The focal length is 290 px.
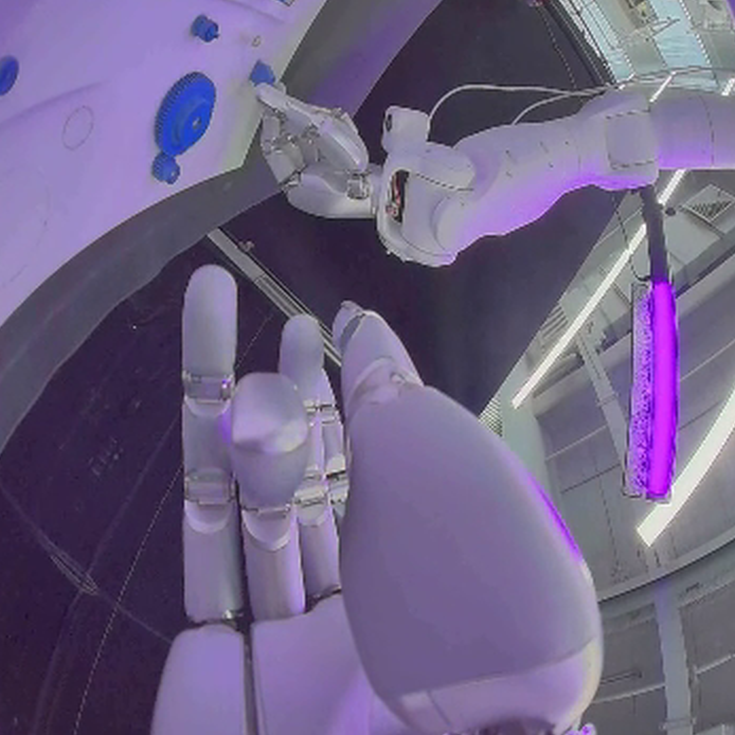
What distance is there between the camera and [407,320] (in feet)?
4.315

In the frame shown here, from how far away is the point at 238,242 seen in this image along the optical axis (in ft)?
3.763

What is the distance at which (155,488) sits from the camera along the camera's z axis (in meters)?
0.627

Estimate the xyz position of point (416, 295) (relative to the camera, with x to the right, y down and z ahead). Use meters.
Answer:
(0.215, -0.262, 1.269)

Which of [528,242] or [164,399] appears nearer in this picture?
[164,399]

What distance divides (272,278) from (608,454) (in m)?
2.998

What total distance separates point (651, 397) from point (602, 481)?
249.6cm

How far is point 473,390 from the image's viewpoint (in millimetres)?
1476

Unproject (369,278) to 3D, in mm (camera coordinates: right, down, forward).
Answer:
(6, -311, 1239)

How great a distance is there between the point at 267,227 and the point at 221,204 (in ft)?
2.704

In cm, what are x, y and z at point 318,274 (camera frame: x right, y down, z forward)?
(-21.2, -32.4, 122.5)

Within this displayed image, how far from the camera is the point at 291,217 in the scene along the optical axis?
3.679 ft

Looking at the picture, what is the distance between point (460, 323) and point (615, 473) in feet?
7.167

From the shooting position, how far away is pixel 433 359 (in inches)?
54.85

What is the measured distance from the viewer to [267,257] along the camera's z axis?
46.63 inches

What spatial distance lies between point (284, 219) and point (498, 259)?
3.074ft

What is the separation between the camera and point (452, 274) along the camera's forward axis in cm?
122.2

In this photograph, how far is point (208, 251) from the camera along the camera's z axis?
101.5 cm

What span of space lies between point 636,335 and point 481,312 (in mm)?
871

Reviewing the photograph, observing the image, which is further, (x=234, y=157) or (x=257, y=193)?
(x=257, y=193)

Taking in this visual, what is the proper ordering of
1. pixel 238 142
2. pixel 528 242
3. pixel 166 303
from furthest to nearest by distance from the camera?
pixel 528 242 > pixel 166 303 > pixel 238 142

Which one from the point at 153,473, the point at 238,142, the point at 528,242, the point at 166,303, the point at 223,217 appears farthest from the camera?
the point at 528,242
